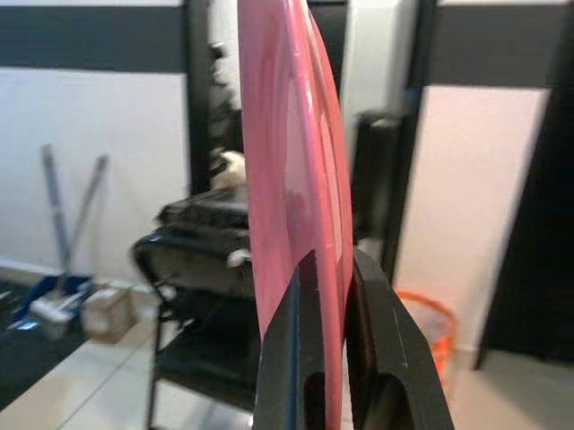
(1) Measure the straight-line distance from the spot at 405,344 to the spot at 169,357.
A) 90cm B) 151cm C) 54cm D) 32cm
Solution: A
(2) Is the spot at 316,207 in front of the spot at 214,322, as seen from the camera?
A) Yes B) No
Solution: A
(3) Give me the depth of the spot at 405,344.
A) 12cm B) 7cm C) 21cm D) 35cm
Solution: B
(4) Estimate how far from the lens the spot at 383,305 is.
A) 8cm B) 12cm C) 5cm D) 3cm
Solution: A
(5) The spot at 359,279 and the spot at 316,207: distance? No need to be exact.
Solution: 3cm
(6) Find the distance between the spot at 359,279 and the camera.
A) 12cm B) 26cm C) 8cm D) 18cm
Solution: C
